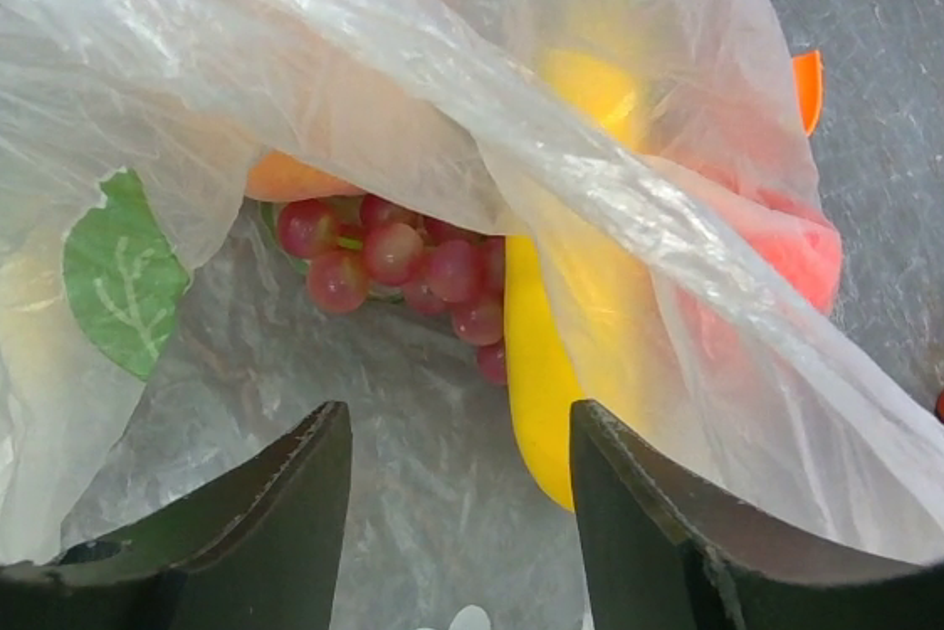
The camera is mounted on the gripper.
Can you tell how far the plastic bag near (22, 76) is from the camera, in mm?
approx. 195 millimetres
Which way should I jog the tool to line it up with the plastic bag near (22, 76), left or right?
left
